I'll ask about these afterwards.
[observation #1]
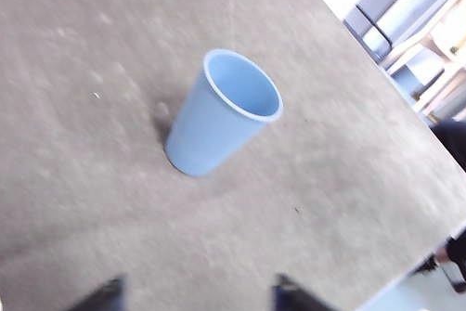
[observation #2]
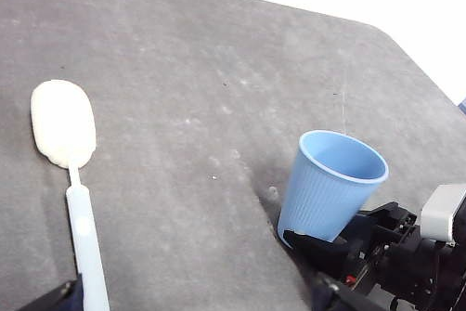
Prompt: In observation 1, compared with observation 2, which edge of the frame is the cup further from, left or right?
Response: Right.

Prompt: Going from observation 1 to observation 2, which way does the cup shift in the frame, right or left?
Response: Right.

